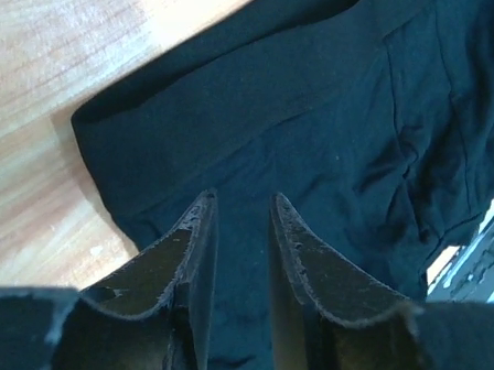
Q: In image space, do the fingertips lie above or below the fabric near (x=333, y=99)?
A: below
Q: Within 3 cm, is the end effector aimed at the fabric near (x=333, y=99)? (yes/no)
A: no
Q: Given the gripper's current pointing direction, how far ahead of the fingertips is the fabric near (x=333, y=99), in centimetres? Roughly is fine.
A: 8 cm
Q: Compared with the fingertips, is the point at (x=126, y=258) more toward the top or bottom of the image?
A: bottom
